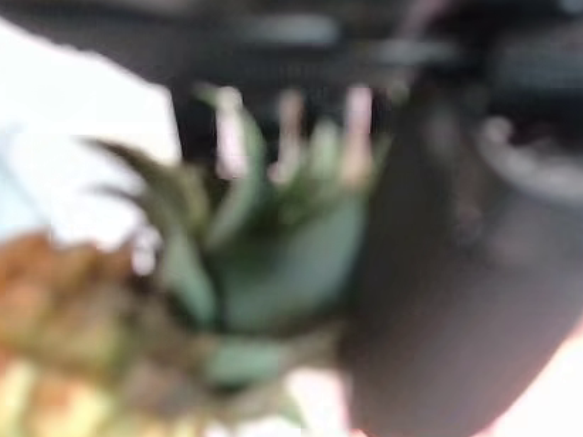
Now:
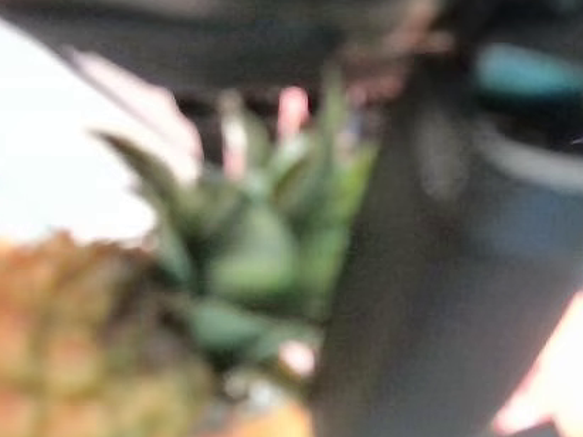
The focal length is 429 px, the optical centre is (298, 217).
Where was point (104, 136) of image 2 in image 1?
moved
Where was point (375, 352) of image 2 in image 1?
on the gripper
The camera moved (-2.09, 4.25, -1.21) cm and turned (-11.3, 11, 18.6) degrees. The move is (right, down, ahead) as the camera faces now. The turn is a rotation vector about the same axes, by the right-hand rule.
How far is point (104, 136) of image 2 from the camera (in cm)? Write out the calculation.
In image 1: it moved, so can't triangulate
Depth by eye ≈ 10.7 cm
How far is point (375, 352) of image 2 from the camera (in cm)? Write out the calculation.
In image 1: it moves with the camera, so can't triangulate
Depth by eye ≈ 6.8 cm
